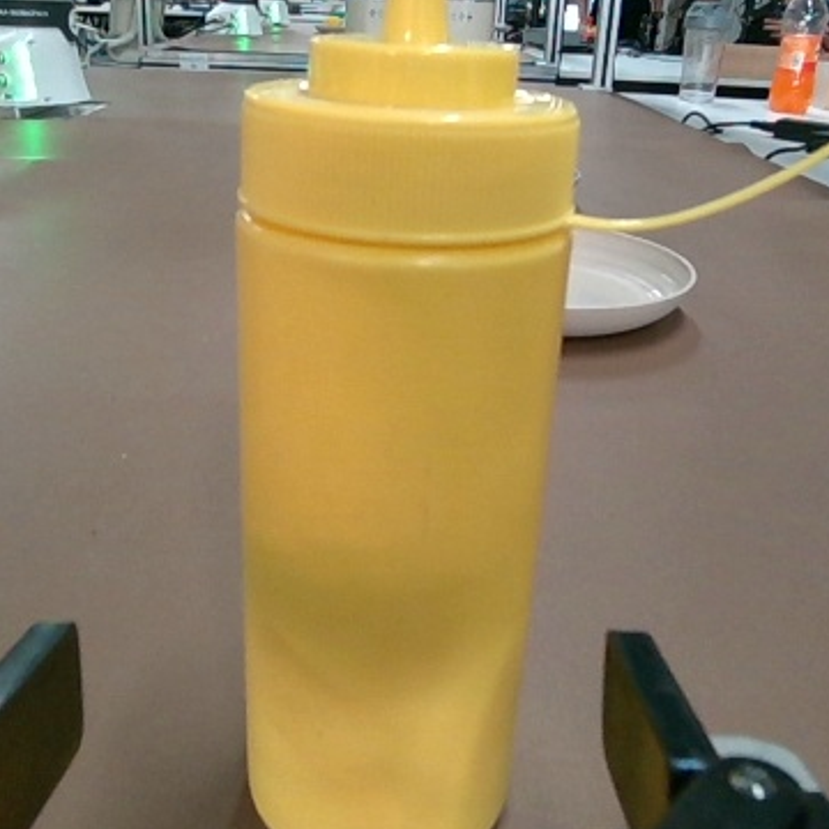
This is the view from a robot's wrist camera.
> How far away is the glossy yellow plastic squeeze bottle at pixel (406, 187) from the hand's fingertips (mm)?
86 millimetres.
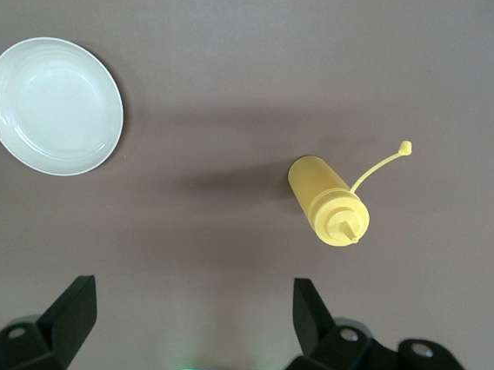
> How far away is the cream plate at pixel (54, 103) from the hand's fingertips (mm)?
436 millimetres.
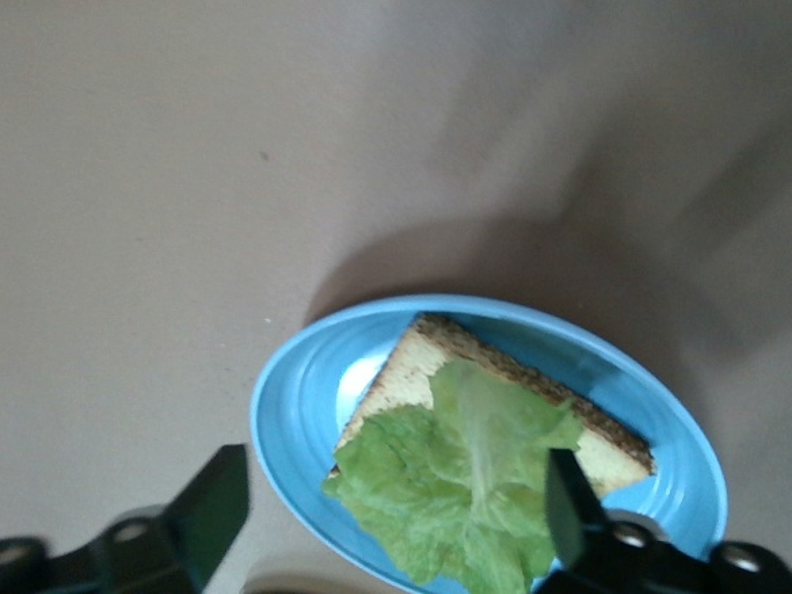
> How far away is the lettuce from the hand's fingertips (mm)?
64 millimetres.
